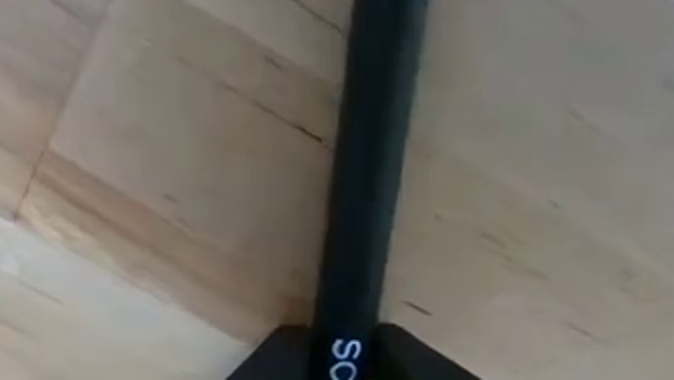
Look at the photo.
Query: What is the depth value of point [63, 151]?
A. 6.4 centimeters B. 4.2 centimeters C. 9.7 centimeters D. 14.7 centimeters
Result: C.
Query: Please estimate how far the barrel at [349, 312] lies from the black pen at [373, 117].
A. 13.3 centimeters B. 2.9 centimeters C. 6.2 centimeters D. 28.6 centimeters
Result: B.
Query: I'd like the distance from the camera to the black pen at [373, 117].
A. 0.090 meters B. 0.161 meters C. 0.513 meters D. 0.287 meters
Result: A.
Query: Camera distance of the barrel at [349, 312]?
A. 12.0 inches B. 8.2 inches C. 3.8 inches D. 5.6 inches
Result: C.
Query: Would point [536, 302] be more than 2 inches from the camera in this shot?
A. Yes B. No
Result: A.
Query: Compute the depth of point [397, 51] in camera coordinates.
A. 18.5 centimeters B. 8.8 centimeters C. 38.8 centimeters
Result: B.
